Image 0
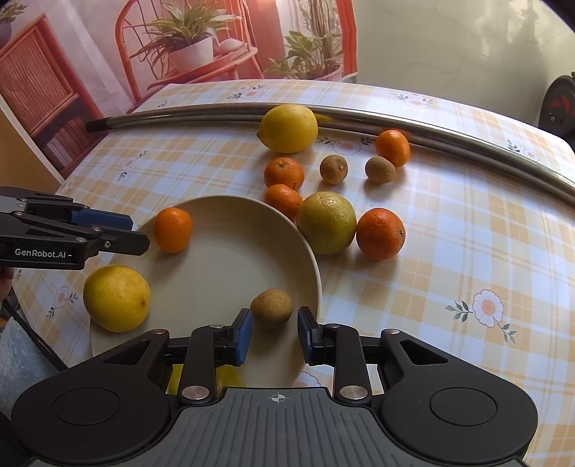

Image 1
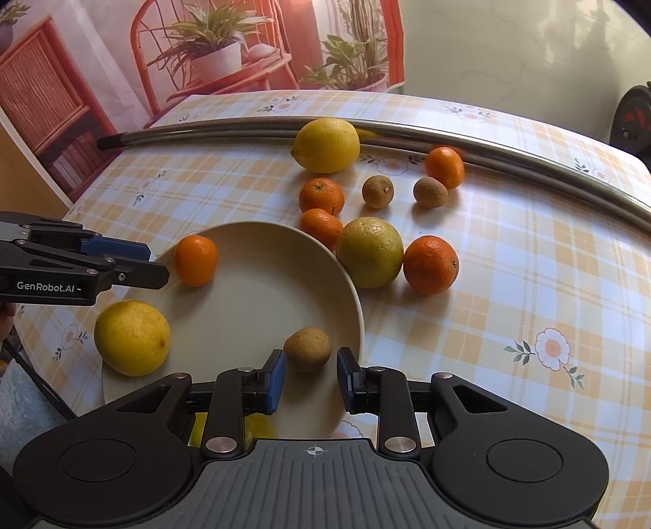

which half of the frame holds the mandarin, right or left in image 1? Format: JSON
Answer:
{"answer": "left"}
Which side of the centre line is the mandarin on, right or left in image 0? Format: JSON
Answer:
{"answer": "left"}
